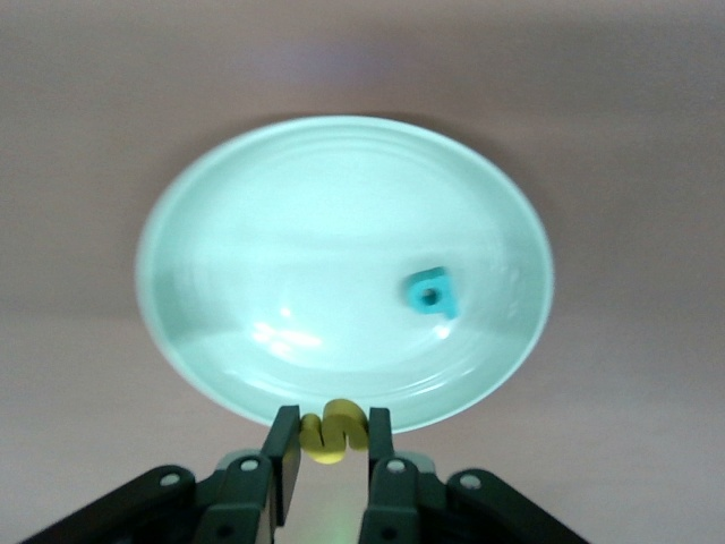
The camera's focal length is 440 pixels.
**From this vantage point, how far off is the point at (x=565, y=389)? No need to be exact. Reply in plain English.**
The estimated depth of the point at (x=565, y=389) from the camera is 0.29m.

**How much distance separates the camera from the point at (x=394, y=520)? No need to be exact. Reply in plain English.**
The camera sees the point at (x=394, y=520) at a depth of 0.09m.

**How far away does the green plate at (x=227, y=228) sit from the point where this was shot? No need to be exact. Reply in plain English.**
In camera coordinates, the green plate at (x=227, y=228) has a depth of 0.21m.

